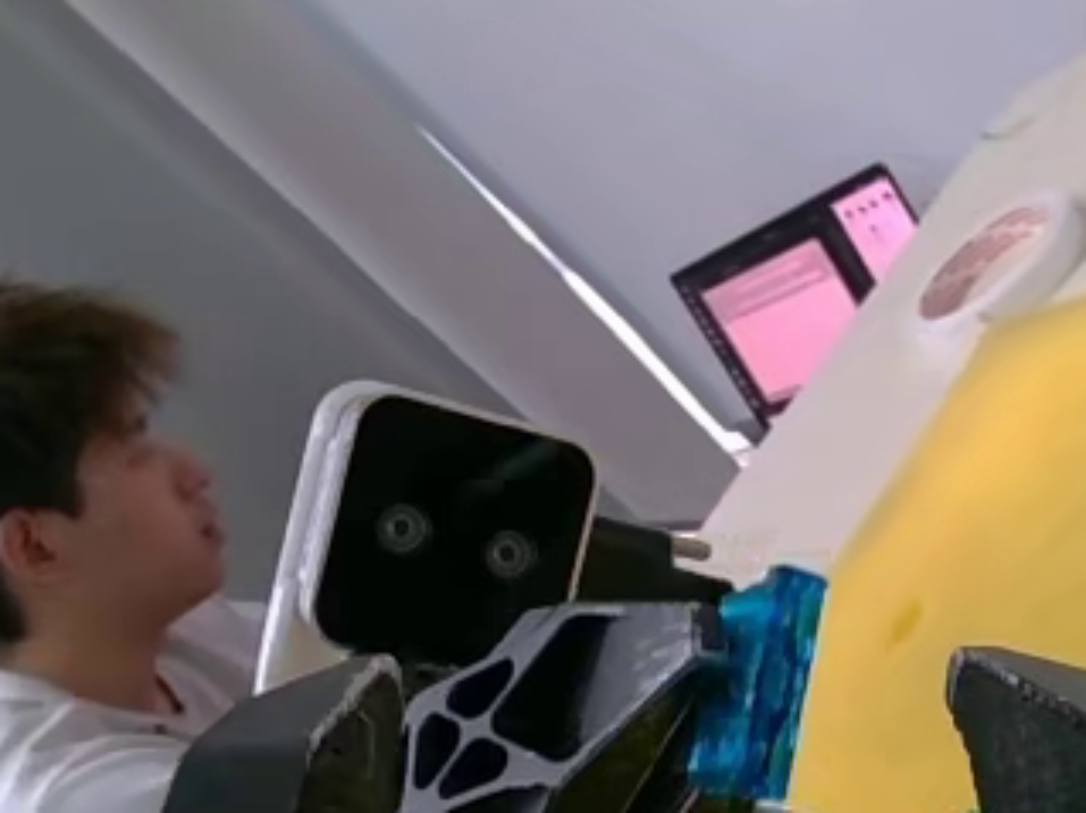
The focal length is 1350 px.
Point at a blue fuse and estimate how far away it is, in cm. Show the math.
Location: (764, 688)
Opposite edges: (735, 794), (777, 566)
Span in pixels = sqrt((777 - 735)^2 + (794 - 566)^2) = 232 px
Real span ≈ 2.0 cm
Distance from the camera = focal length * real span / span in pixels = 1350 * 2.0 / 232 = 11.6 cm
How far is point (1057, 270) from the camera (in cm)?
67.1
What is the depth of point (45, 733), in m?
0.880
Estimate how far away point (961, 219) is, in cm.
81.6
